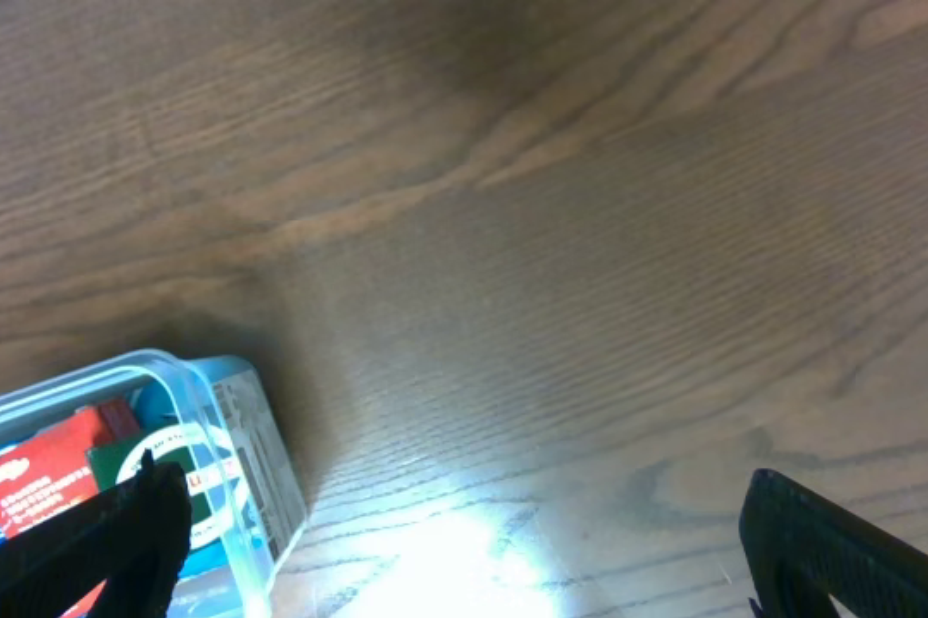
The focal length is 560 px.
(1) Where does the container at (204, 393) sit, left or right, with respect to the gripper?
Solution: left
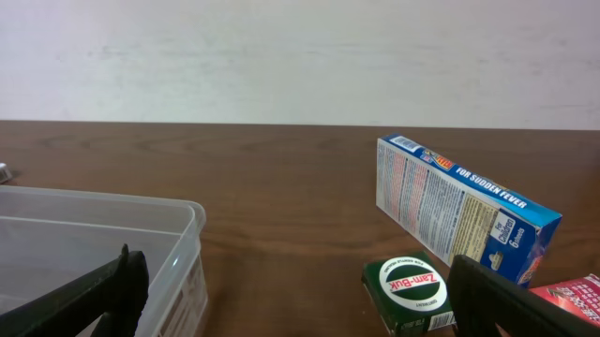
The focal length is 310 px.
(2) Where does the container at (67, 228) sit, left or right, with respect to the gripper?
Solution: left
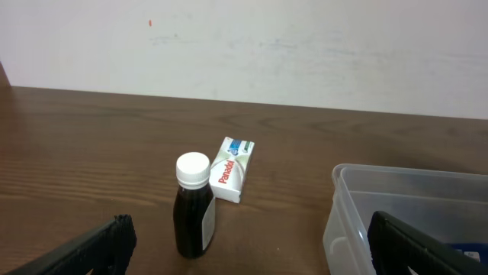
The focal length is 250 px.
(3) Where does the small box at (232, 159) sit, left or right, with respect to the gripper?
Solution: left
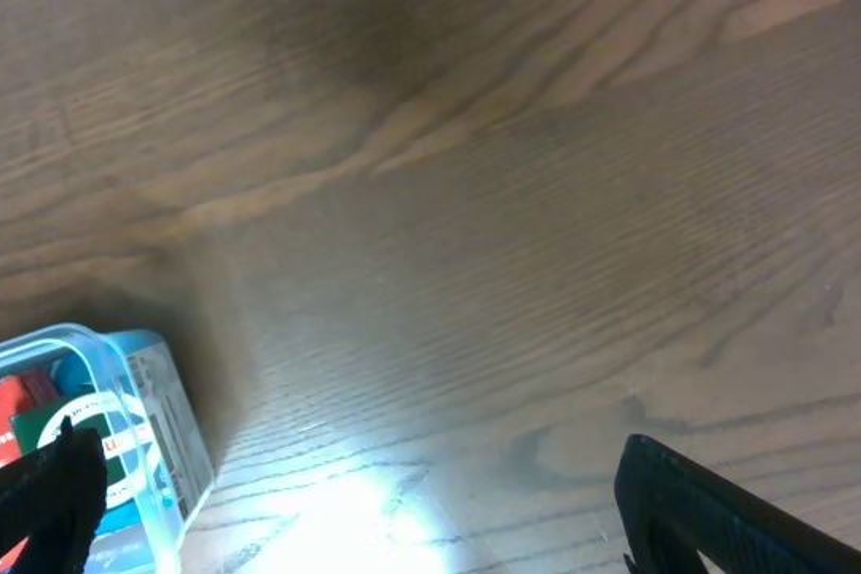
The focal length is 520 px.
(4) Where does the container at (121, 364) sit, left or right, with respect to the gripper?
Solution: left
